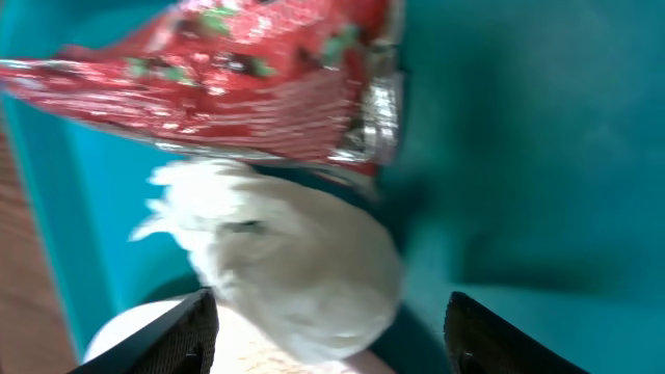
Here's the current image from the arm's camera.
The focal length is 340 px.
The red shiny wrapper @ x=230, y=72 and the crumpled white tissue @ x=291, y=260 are 5.5 cm apart.
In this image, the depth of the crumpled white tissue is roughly 9.2 cm.
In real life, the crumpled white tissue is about 8.3 cm long.
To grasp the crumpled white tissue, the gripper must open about 4.0 cm.
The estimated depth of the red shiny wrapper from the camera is 9.4 cm.
